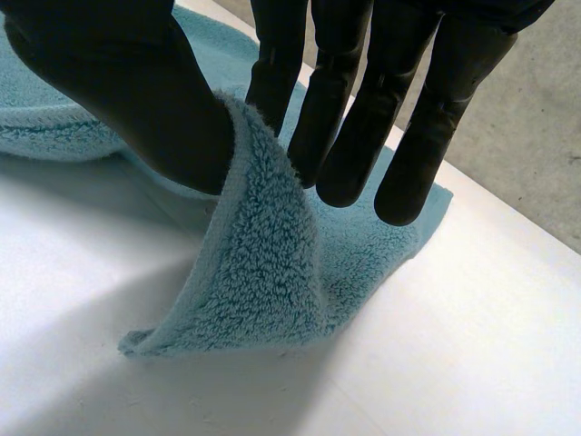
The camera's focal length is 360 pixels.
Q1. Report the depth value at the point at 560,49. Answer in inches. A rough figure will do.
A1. 20

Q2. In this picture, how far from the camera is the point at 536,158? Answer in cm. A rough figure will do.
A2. 55

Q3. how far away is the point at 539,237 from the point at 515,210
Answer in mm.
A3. 64

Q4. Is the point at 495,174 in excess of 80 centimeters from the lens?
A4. No.

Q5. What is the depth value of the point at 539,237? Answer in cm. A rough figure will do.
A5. 52

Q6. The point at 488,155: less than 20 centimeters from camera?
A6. No.

